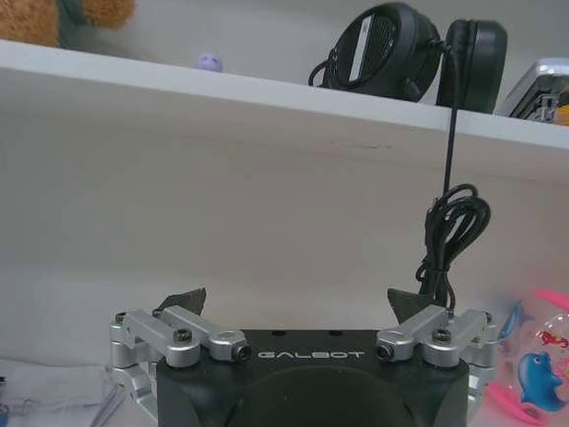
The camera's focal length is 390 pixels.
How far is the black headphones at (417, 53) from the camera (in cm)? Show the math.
Physical span ~ 14.4 cm
Edges: (338, 41), (503, 67)
Apparent span = sqrt((503 - 338)**2 + (67 - 41)**2) = 167 px
Depth = focal length * physical span / apparent span = 390 * 14.4 / 167 = 33.6 cm
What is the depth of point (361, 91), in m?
0.328
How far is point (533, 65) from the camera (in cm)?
38.3
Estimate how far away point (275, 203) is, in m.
0.517
